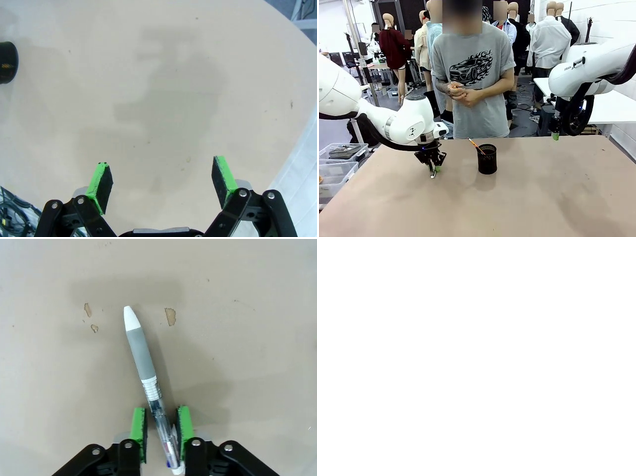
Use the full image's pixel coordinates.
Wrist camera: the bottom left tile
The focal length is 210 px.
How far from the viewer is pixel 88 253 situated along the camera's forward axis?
130 mm

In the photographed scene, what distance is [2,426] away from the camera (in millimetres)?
167

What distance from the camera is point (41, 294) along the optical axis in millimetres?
137

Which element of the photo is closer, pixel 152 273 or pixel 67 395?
pixel 152 273

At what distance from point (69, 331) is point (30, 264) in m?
0.066

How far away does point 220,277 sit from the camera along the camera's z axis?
0.131m

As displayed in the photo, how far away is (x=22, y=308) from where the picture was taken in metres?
0.140

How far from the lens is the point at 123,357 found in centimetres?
14.6

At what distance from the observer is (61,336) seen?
14.4 centimetres

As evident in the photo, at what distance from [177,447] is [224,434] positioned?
3.9 cm

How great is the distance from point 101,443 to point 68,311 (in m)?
0.110

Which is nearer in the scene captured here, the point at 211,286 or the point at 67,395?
the point at 211,286

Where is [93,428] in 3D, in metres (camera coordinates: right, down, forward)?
(-0.053, 0.058, 0.160)

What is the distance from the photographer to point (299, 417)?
15.2cm

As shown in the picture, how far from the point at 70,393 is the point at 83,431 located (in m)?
0.035

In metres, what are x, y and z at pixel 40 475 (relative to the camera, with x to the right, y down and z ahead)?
(-0.129, 0.128, 0.179)
